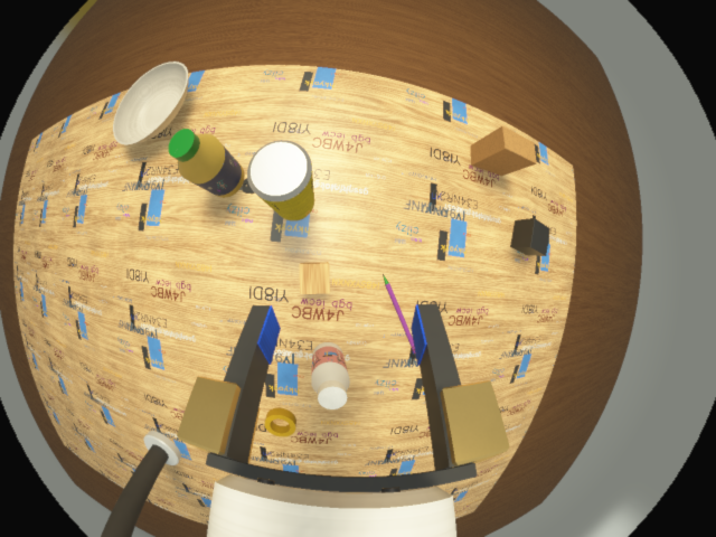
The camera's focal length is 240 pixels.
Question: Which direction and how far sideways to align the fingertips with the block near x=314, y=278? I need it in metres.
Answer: left by 0.043 m

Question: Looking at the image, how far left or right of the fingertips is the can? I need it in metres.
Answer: left by 0.049 m

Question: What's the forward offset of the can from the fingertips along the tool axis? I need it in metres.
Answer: around 0.092 m

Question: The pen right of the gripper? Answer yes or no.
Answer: yes

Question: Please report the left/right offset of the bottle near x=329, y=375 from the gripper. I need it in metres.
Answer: left by 0.023 m

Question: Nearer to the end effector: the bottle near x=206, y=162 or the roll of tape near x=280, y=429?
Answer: the bottle

